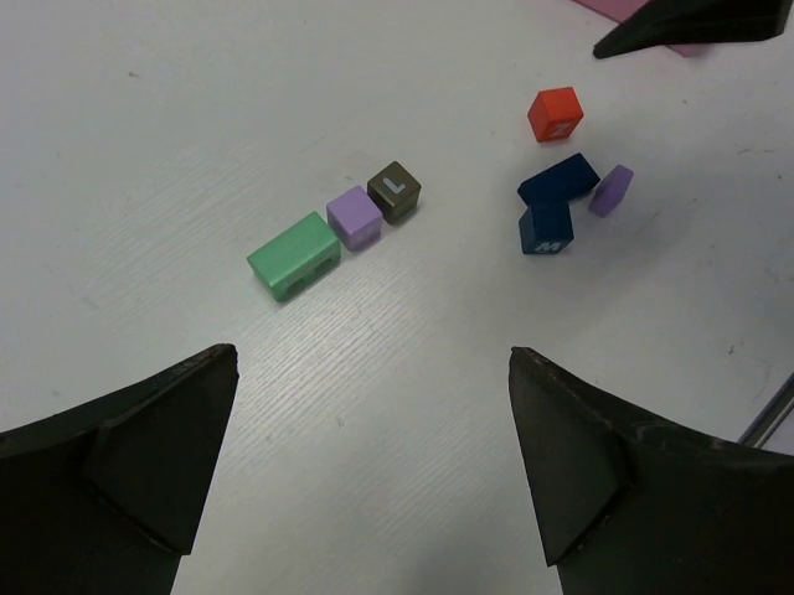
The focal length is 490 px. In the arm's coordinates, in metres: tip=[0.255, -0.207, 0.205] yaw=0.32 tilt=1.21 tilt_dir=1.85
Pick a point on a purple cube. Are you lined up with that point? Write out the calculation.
Purple cube: at (354, 216)
Spot straight below the gripper: (351, 416)
Offset right in the image ≈ -0.004 m
Offset up in the image ≈ 0.135 m
Image right, in the arm's axes = (cos(yaw), sin(yaw)) = (cos(0.32), sin(0.32)) = (0.949, 0.315)
Image up, in the arm's axes = (-sin(yaw), cos(yaw)) = (-0.315, 0.949)
Move = offset right · image right + offset up · image up = -0.004 · (0.949, 0.315) + 0.135 · (-0.315, 0.949) = (-0.046, 0.127) m
New position = tip + move = (0.255, -0.207) + (-0.046, 0.127) = (0.209, -0.080) m
Length of the move = √((-0.046)² + 0.127²) = 0.135 m
Lined up (within 0.02 m)? 0.135 ≥ 0.02, so no
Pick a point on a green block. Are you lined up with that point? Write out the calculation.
Green block: at (307, 251)
Spot straight below the gripper: (351, 416)
Offset right in the image ≈ -0.035 m
Offset up in the image ≈ 0.107 m
Image right, in the arm's axes = (cos(yaw), sin(yaw)) = (cos(0.32), sin(0.32)) = (0.949, 0.315)
Image up, in the arm's axes = (-sin(yaw), cos(yaw)) = (-0.315, 0.949)
Move = offset right · image right + offset up · image up = -0.035 · (0.949, 0.315) + 0.107 · (-0.315, 0.949) = (-0.067, 0.091) m
New position = tip + move = (0.255, -0.207) + (-0.067, 0.091) = (0.188, -0.116) m
Length of the move = √((-0.067)² + 0.091²) = 0.113 m
Lined up (within 0.02 m)? 0.113 ≥ 0.02, so no
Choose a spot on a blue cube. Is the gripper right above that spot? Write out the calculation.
Blue cube: at (544, 226)
Spot straight below the gripper: (351, 416)
Offset right in the image ≈ 0.135 m
Offset up in the image ≈ 0.134 m
Image right, in the arm's axes = (cos(yaw), sin(yaw)) = (cos(0.32), sin(0.32)) = (0.949, 0.315)
Image up, in the arm's axes = (-sin(yaw), cos(yaw)) = (-0.315, 0.949)
Move = offset right · image right + offset up · image up = 0.135 · (0.949, 0.315) + 0.134 · (-0.315, 0.949) = (0.086, 0.170) m
New position = tip + move = (0.255, -0.207) + (0.086, 0.170) = (0.341, -0.037) m
Length of the move = √(0.086² + 0.170²) = 0.191 m
Lined up (within 0.02 m)? 0.191 ≥ 0.02, so no
